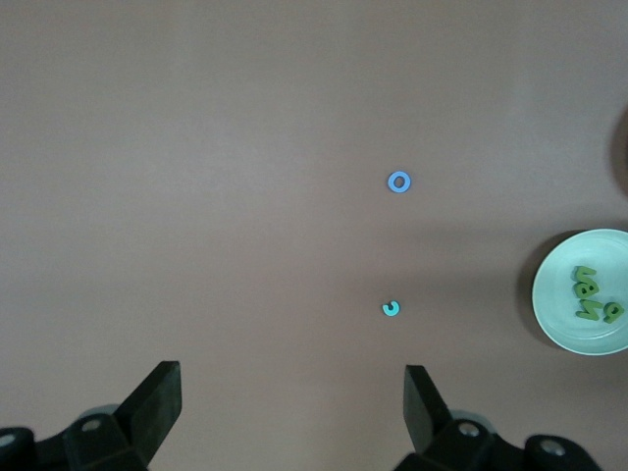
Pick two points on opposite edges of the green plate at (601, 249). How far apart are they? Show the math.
Real size: about 18.7 cm
Edges: (579, 234), (579, 352)
Size in the image = 352 - 234 = 118 px
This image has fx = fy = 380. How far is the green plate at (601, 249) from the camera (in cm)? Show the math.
Distance from the camera = focal length * real size / size in the image = 380 * 18.7 / 118 = 60.2 cm
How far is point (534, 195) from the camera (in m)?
0.589
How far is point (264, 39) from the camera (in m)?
0.581
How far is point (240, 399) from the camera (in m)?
0.654
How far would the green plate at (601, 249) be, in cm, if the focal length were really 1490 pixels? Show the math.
Distance from the camera = focal length * real size / size in the image = 1490 * 18.7 / 118 = 236.1 cm
